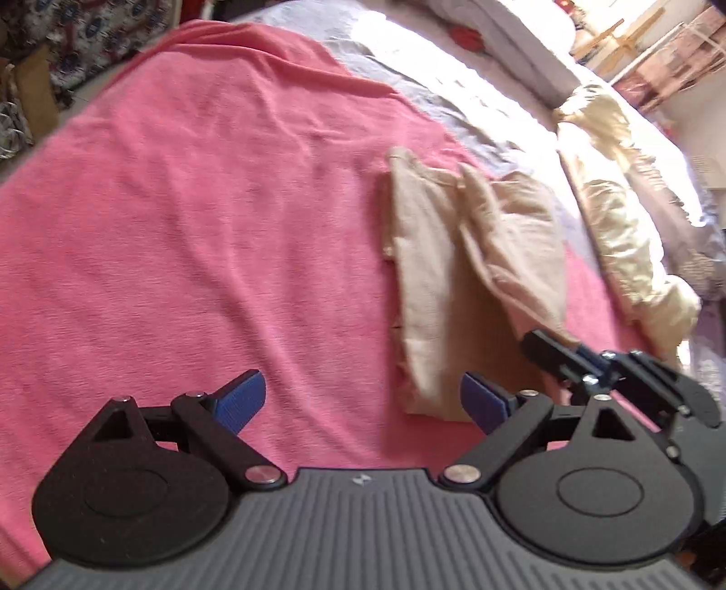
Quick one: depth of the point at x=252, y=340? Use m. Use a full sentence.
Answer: Looking through the camera, the point at x=252, y=340 is about 0.200 m away.
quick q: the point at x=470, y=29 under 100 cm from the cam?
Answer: Yes
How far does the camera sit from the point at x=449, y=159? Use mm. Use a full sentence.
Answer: The estimated depth of the point at x=449, y=159 from the camera is 382 mm.
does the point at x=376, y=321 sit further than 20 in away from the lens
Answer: No
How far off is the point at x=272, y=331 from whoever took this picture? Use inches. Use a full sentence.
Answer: The point at x=272, y=331 lies at roughly 8.2 in from the camera.
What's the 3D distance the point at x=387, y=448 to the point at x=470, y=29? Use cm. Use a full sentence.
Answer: distance from the point at x=387, y=448 to the point at x=470, y=29 is roughly 91.0 cm
